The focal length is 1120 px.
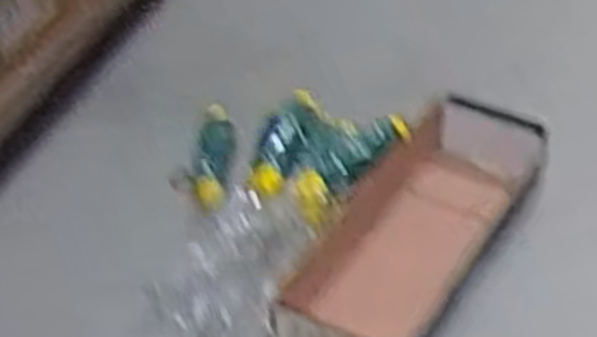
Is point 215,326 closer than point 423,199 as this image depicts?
Yes

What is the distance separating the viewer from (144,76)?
126.6 cm

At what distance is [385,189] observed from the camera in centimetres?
106.1

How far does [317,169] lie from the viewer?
3.499 ft

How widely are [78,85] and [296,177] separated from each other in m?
0.380

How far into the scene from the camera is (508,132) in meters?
1.068

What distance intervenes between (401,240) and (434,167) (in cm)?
10.3

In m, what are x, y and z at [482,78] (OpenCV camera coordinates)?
(0.263, -0.129, 1.589)

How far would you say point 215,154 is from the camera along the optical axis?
1110 millimetres

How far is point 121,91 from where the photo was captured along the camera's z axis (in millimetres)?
1256

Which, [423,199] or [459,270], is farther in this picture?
[423,199]

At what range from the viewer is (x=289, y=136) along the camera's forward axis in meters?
1.073

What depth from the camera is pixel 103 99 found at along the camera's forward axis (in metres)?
1.251

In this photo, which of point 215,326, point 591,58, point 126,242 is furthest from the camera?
point 591,58

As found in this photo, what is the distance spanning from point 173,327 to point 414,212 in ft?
0.790

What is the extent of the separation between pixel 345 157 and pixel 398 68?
57.5cm

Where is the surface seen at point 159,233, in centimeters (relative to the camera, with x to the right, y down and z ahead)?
(-12.5, 5.9, 102.5)

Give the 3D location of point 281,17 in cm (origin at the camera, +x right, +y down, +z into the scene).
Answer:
(-2.5, -21.8, 162.4)

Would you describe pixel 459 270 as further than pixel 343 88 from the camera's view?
No

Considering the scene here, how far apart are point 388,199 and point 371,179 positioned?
0.025 m

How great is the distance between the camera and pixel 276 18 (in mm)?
1628

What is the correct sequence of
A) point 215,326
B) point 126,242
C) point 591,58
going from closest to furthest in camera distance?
point 215,326, point 126,242, point 591,58

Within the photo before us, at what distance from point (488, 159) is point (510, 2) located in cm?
48.3
